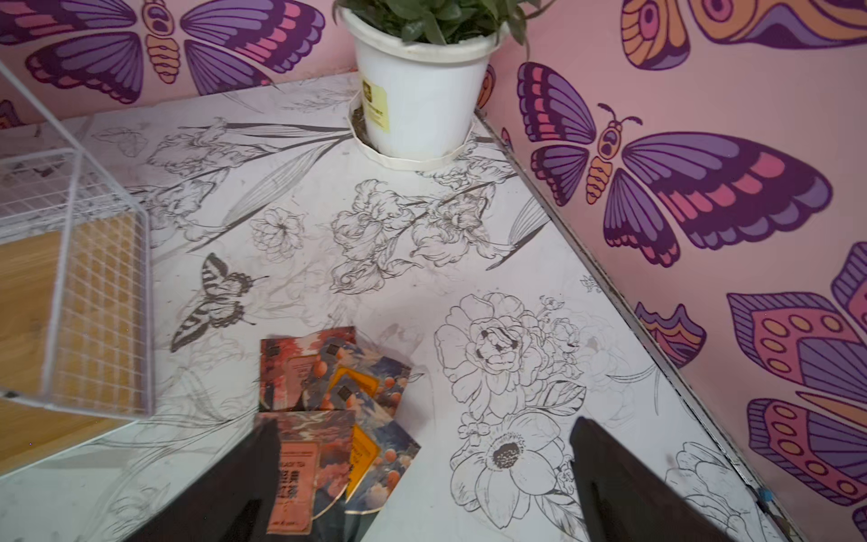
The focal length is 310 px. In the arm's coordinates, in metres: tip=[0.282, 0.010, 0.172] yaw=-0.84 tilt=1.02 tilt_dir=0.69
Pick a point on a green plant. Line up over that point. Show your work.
Green plant: at (429, 21)
Going straight down, the gripper lands at: (411, 456)
Gap right in the picture ~ -0.002 m
Gap up in the picture ~ 0.252 m
Picture right, in the arm's axes = (cos(yaw), sin(yaw)) = (cos(-0.84), sin(-0.84)) = (0.667, -0.745)
Picture up, in the arm's axes = (-sin(yaw), cos(yaw)) = (0.745, 0.667)
Move = gap right * picture right + gap up * picture up = -0.002 * (0.667, -0.745) + 0.252 * (0.745, 0.667) = (0.186, 0.170) m
Goal = tip + move = (0.282, 0.010) + (0.186, 0.170) = (0.468, 0.180) m
Length of the move = sqrt(0.186**2 + 0.170**2) = 0.252 m
Lined up before moving (within 0.02 m)? 0.252 >= 0.02, so no
